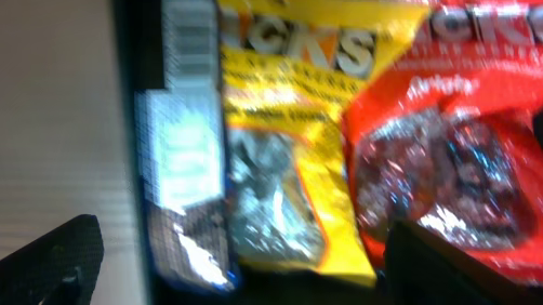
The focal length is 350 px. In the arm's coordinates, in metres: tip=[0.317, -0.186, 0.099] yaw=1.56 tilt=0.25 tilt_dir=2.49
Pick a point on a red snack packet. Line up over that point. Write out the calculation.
Red snack packet: pixel (450, 171)
Where the gripper would land: (211, 122)
Offset right in the image ≈ 0.102 m
Offset up in the image ≈ -0.008 m
Image right, in the arm's axes = (cos(yaw), sin(yaw)) = (cos(1.56), sin(1.56)) = (0.011, 1.000)
Image up, in the arm's axes = (-sin(yaw), cos(yaw)) = (-1.000, 0.011)
Move = offset right × image right + offset up × image up = 0.102 × (0.011, 1.000) + (-0.008) × (-1.000, 0.011) = (0.009, 0.102) m
Goal = tip + move = (0.317, -0.186) + (0.009, 0.102) = (0.326, -0.084) m
Length of the move = √(0.009² + 0.102²) = 0.102 m
Lined up to begin with (within 0.02 m)? 0.102 ≥ 0.02, so no
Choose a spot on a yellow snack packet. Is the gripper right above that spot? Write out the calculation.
Yellow snack packet: pixel (310, 43)
Where the gripper would land: (211, 122)
Offset right in the image ≈ 0.038 m
Offset up in the image ≈ 0.047 m
Image right, in the arm's axes = (cos(yaw), sin(yaw)) = (cos(1.56), sin(1.56)) = (0.011, 1.000)
Image up, in the arm's axes = (-sin(yaw), cos(yaw)) = (-1.000, 0.011)
Move = offset right × image right + offset up × image up = 0.038 × (0.011, 1.000) + 0.047 × (-1.000, 0.011) = (-0.047, 0.039) m
Goal = tip + move = (0.317, -0.186) + (-0.047, 0.039) = (0.270, -0.147) m
Length of the move = √((-0.047)² + 0.039²) = 0.061 m
Lined up (within 0.02 m)? 0.061 ≥ 0.02, so no
